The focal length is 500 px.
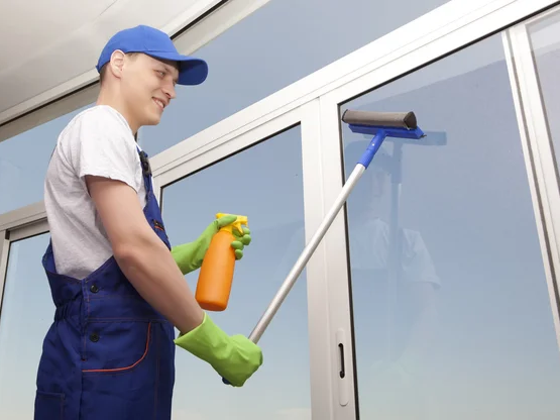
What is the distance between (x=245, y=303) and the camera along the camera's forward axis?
181cm

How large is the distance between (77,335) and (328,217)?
64 centimetres

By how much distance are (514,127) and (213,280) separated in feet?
2.55

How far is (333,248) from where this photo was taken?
140 centimetres

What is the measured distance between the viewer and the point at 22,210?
2.91 meters

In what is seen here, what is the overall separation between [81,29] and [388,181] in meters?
1.57

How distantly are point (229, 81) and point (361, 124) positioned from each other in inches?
37.6

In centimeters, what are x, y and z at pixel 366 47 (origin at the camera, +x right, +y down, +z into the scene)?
(25, -47, 145)

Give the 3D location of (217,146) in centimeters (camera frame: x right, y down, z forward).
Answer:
(-23, -23, 186)

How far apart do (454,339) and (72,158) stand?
934 mm

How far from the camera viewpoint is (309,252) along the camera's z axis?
4.16ft

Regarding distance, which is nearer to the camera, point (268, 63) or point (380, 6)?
point (380, 6)

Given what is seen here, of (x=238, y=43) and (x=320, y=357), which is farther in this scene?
(x=238, y=43)

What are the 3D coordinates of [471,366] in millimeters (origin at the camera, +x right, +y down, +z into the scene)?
(433, 354, 1120)

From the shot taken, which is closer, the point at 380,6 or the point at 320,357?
the point at 320,357

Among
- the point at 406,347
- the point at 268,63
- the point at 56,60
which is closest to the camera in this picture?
the point at 406,347

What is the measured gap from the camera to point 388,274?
133 cm

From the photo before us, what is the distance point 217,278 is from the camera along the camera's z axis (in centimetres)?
118

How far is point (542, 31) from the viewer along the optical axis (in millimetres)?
1122

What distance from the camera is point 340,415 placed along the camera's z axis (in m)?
1.28

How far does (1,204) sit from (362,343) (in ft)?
8.97

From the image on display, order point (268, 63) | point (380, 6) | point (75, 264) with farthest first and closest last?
point (268, 63)
point (380, 6)
point (75, 264)

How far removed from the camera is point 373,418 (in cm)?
126
